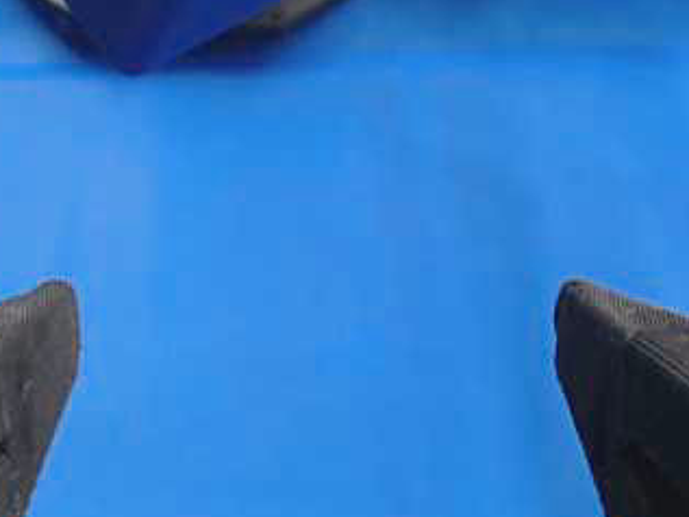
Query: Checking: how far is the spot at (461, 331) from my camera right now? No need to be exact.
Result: 53 centimeters.
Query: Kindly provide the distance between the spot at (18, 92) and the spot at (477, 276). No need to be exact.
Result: 22 centimeters.
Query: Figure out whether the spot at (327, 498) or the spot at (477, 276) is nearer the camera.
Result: The spot at (327, 498).
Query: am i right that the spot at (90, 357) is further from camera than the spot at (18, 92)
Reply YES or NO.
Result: NO.
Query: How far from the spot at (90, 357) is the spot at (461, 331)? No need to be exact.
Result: 14 centimeters.
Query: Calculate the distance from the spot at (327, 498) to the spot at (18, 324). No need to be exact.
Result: 34 centimeters.
